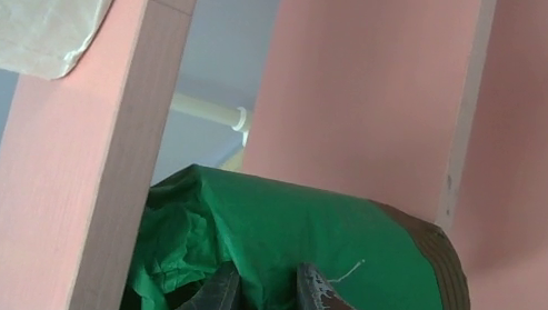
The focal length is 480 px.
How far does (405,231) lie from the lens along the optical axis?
18.7 centimetres

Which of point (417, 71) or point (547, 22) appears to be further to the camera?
point (547, 22)

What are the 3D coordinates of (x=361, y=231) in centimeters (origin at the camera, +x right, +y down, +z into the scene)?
(3.1, 2.7, 17.0)

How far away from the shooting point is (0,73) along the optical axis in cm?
54.5

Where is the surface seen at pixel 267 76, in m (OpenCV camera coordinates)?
(-0.005, -0.062, 0.377)

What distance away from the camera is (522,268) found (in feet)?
1.17

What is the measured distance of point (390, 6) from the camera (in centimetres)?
29.1

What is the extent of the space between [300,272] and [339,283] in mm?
31

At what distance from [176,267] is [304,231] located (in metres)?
0.04

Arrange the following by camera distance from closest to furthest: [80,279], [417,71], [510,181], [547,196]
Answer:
[80,279] < [417,71] < [547,196] < [510,181]

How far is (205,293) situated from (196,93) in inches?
21.12

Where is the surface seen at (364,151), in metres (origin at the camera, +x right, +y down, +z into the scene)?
(0.053, -0.002, 0.283)

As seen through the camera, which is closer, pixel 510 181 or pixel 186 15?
pixel 186 15

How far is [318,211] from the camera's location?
16.3 centimetres

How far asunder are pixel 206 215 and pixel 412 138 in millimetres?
147

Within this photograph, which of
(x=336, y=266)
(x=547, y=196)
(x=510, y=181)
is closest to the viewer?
(x=336, y=266)

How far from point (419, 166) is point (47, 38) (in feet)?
0.60

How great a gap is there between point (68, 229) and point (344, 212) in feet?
0.30

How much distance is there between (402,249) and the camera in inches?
7.01

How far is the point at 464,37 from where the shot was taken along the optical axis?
0.811 feet

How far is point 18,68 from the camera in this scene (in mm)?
183

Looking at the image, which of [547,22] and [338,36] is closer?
[338,36]

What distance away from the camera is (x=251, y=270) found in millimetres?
128
